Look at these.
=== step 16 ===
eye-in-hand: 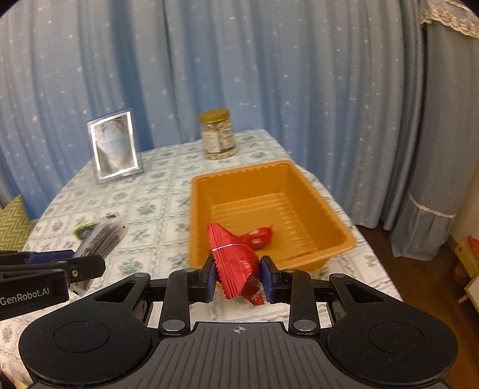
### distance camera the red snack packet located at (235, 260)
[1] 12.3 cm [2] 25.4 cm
1

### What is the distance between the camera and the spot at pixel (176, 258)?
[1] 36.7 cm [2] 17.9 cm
1

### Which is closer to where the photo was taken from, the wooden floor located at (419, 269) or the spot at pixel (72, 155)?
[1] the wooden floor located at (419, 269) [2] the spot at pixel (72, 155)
2

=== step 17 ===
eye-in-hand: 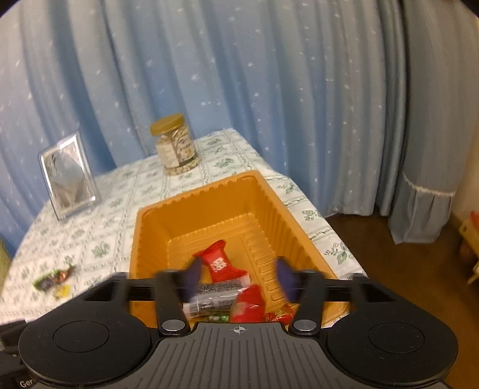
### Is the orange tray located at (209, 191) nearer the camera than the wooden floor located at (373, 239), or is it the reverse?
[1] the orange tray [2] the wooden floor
1

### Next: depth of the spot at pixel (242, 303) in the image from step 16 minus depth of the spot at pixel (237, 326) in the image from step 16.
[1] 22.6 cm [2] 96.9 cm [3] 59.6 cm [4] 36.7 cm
1

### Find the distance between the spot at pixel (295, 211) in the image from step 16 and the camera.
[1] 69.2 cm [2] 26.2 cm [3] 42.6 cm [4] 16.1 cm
3

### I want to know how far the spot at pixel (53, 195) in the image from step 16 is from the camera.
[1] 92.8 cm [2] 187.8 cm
1

